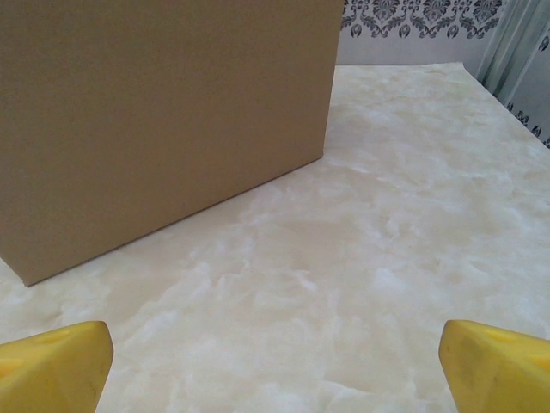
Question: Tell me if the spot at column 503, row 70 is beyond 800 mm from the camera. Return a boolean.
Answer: False

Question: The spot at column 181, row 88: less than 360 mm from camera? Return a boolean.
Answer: True

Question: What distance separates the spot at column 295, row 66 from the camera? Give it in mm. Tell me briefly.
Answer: Roughly 210 mm.

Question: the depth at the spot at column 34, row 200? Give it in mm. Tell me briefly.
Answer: The spot at column 34, row 200 sits about 169 mm away.

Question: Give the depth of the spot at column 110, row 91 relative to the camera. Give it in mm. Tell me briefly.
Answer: I'd say 157 mm.

